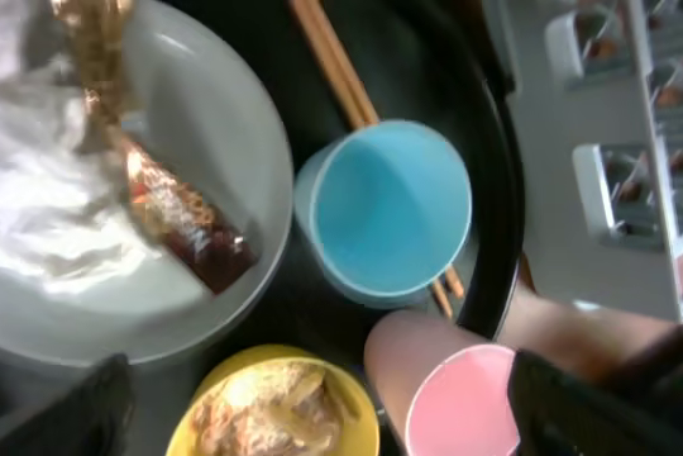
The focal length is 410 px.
If this photo were mirrored top-to-bottom, would the crumpled tissue near (x=8, y=190) appear on the right or left of the snack wrapper near (x=178, y=217)? Answer: left
Does a tool sliding straight from the crumpled tissue near (x=8, y=190) to the snack wrapper near (x=178, y=217) move toward the image's left edge? Answer: no
